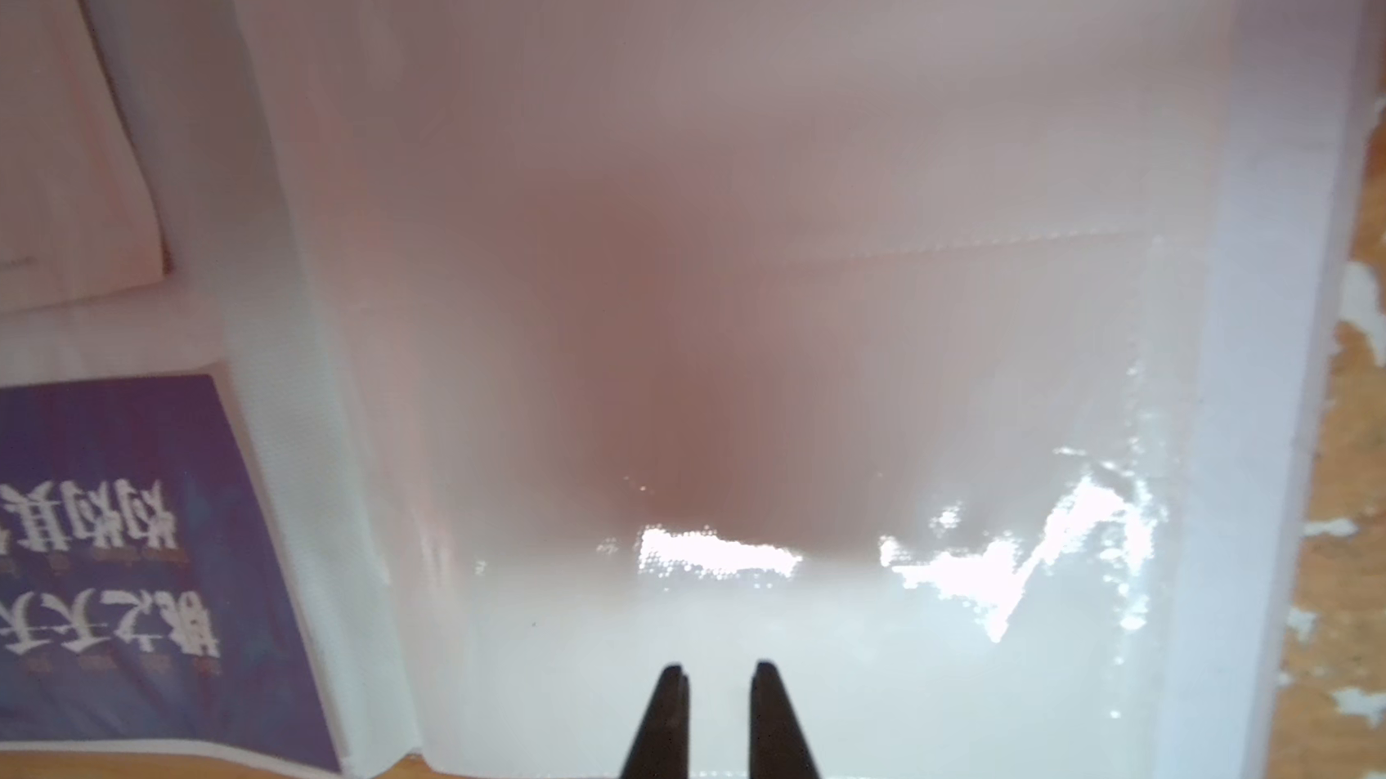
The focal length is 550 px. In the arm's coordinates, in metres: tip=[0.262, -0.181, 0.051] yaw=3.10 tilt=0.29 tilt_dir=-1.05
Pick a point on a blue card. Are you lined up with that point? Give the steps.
Blue card: at (108, 554)
Going straight down, the gripper lands at: (735, 579)
Error right in the picture ≈ -0.177 m
Error up in the picture ≈ -0.005 m (measured parallel to the ground, though from here the point appears above the landing spot)
Picture right, in the arm's axes = (cos(yaw), sin(yaw)) = (cos(3.10), sin(3.10)) = (-0.999, 0.042)
Picture up, in the arm's axes = (-sin(yaw), cos(yaw)) = (-0.042, -0.999)
Move = error right × picture right + error up × picture up = -0.177 × (-0.999, 0.042) + (-0.005) × (-0.042, -0.999) = (0.177, -0.002) m
New position = tip + move = (0.262, -0.181) + (0.177, -0.002) = (0.439, -0.183) m
Distance to move = √(0.177² + (-0.002)²) = 0.177 m
Lined up (within 0.02 m)? 0.177 ≥ 0.02, so no
